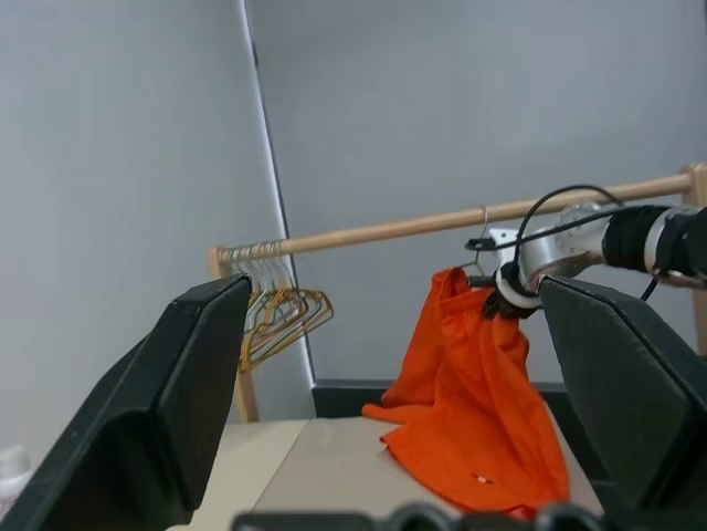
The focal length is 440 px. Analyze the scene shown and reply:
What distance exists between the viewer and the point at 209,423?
0.08 m

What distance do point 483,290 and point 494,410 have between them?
0.547 ft

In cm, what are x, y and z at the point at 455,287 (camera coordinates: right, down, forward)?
(15.3, 3.0, 64.5)

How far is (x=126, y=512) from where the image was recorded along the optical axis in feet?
0.21

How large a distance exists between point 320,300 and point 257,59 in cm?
86.6

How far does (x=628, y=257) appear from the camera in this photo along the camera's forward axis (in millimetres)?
385

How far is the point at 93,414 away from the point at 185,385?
0.50 inches

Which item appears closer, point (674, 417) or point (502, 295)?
point (674, 417)

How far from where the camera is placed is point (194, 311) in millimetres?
77

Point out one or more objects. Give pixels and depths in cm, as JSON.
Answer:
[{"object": "wooden rail", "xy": [462, 218], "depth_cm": 59.3}]

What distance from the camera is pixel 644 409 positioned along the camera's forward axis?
6.8cm

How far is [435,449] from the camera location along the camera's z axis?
578 mm

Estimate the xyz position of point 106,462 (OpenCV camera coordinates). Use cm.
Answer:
(-3.5, 2.8, 6.1)

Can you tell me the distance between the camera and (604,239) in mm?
403

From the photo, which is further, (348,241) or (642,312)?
(348,241)

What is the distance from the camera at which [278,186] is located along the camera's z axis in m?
1.40

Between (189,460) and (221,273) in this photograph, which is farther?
(221,273)

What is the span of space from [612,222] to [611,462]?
0.39 m
